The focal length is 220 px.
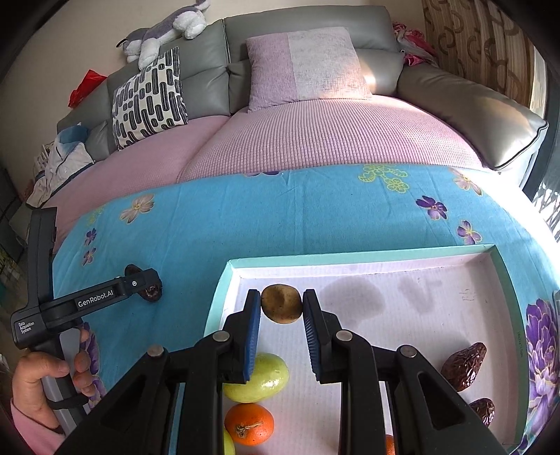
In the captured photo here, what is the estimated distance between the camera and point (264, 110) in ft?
1.887

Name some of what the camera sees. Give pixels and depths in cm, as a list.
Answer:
- small brown fruit (281, 303): 11.8 cm

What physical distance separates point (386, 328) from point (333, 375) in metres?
0.121

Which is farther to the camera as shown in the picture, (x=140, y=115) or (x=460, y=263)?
(x=140, y=115)

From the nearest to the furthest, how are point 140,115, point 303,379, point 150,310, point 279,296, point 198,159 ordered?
point 279,296 → point 303,379 → point 150,310 → point 198,159 → point 140,115

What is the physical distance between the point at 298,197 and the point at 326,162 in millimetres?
129

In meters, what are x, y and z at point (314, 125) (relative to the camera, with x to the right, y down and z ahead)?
(0.078, -0.251, 0.417)

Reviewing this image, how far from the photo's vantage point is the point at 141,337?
0.605ft

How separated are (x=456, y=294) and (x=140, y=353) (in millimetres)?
333

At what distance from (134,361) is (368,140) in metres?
0.504

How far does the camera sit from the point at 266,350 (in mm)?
163

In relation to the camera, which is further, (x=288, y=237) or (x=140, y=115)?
(x=140, y=115)

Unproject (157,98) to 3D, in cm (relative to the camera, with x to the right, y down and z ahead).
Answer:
(-47.5, -55.8, 60.2)

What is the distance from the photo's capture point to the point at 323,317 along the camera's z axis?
8.8 centimetres

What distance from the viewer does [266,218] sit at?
0.875 ft

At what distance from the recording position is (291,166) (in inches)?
14.54

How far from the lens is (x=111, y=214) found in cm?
35.2

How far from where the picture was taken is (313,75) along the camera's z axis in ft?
1.666
